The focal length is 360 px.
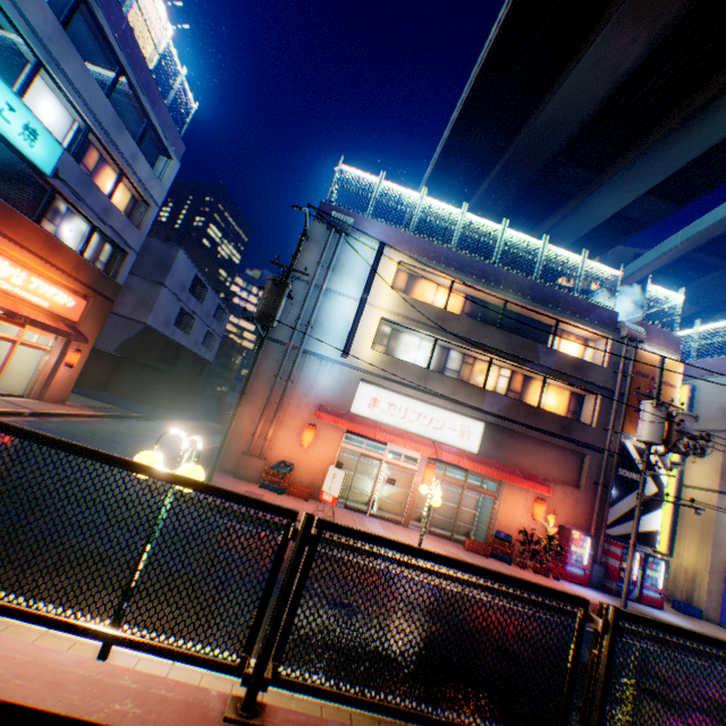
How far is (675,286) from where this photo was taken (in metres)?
32.8

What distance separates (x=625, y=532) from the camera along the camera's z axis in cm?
1631

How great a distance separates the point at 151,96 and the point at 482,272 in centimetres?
1790

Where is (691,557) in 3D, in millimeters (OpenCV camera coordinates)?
(15889, 9412, 17562)

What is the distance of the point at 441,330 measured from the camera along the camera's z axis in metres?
16.8

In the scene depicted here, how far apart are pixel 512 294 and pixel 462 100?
1684cm

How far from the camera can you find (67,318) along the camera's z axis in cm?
1683

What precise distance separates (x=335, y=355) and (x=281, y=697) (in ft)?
41.3

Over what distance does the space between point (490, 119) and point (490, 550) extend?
2664 cm

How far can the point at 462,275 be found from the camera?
17422 mm

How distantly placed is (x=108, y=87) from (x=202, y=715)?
21630 mm

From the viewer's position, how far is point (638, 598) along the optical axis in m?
15.3

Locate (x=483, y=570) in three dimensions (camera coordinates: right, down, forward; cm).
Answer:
(97, 167, 293)

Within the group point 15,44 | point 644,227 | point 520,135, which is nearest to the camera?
point 15,44

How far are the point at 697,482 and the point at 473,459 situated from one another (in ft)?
41.6

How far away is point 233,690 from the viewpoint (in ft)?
12.8

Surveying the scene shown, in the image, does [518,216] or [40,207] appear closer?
[40,207]

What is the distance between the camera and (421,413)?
16.3m

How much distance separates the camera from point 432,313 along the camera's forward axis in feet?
55.4

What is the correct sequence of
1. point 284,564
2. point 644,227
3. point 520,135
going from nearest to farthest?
1. point 284,564
2. point 520,135
3. point 644,227

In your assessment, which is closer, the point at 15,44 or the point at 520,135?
the point at 15,44

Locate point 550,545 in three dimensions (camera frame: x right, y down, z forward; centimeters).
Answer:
(786, 763, 1520)

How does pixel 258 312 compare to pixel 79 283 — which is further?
pixel 79 283
